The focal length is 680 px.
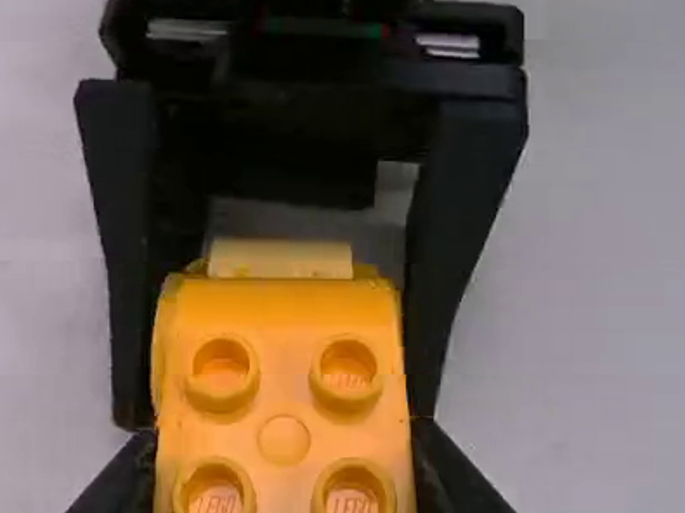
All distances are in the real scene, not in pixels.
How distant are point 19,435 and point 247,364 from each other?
0.349ft

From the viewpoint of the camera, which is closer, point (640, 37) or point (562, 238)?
point (562, 238)

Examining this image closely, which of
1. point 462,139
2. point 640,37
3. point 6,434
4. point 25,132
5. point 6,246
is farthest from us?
point 640,37

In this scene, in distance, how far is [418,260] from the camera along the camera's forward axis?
147mm

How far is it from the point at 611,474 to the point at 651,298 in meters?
0.057

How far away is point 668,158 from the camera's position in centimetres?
24.2

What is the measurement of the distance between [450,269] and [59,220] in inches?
5.06

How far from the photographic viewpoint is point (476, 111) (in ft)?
0.475

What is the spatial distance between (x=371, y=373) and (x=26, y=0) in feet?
0.899

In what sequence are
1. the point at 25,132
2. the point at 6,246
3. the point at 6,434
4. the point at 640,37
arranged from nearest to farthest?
the point at 6,434, the point at 6,246, the point at 25,132, the point at 640,37

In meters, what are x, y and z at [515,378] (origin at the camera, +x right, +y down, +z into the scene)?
(0.045, 0.032, 0.185)

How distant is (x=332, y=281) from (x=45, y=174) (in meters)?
0.157

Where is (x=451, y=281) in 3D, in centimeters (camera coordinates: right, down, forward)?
(2.3, 0.5, 14.7)

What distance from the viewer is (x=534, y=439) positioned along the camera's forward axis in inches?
6.89

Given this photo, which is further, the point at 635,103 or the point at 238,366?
the point at 635,103

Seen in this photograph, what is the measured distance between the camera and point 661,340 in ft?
0.643

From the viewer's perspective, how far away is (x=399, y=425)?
0.286 ft

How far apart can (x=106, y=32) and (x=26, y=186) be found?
0.083 m

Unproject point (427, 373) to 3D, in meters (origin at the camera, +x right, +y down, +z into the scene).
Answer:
(0.018, 0.025, 0.148)

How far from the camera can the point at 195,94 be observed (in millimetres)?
156

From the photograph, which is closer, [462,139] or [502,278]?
[462,139]

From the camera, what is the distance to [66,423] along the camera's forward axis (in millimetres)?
168

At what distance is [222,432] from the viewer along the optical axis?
0.278 feet
